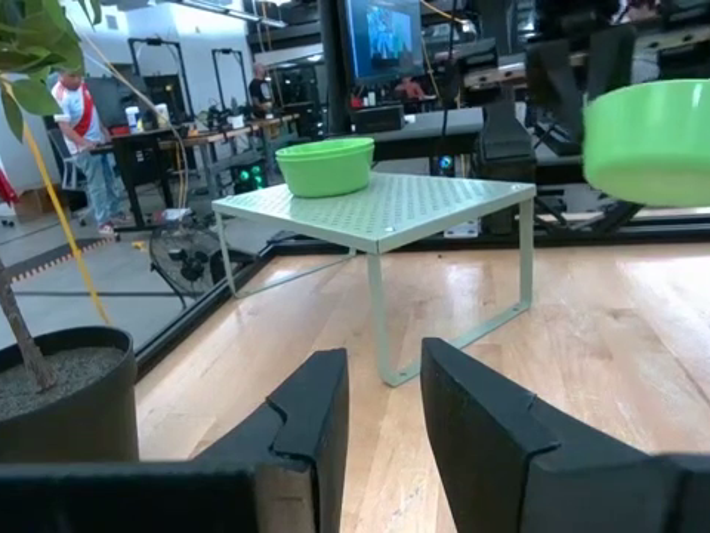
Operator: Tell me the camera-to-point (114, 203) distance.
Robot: roughly 4.19 meters
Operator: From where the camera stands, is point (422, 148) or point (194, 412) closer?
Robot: point (194, 412)
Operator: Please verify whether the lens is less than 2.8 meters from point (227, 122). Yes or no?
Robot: no
